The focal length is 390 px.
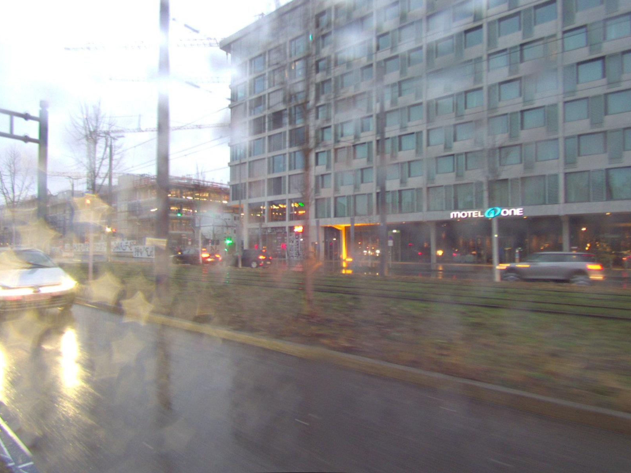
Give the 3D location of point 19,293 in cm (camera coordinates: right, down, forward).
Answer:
(-622, 118, 812)

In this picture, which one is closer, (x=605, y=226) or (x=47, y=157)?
(x=47, y=157)

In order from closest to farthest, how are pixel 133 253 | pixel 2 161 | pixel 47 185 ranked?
pixel 47 185
pixel 2 161
pixel 133 253

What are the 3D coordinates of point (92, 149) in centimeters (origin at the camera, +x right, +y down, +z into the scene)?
(-771, -293, 1343)

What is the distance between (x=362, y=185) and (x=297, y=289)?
33353mm

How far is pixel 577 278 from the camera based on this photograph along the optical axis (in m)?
15.7

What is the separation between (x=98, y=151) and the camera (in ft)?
44.2

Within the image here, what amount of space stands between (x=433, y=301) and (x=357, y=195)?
35.8 meters

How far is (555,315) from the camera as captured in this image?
7.46 meters

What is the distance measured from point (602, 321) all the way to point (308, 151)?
5882 millimetres

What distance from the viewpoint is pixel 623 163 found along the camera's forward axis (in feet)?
96.9

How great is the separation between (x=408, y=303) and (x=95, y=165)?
1125 centimetres

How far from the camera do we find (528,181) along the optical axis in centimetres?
3366

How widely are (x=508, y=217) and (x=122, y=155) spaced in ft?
102

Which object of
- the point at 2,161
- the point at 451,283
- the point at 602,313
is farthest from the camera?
the point at 2,161

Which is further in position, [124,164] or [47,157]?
[47,157]

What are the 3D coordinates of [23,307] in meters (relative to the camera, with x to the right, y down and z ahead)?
(-6.14, 1.45, 8.14)

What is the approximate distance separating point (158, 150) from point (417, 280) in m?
10.7

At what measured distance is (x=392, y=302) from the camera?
361 inches

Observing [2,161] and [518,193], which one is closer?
[2,161]

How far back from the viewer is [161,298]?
992 centimetres

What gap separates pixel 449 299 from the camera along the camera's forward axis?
9.51 meters

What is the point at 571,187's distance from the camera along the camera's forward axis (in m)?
31.8
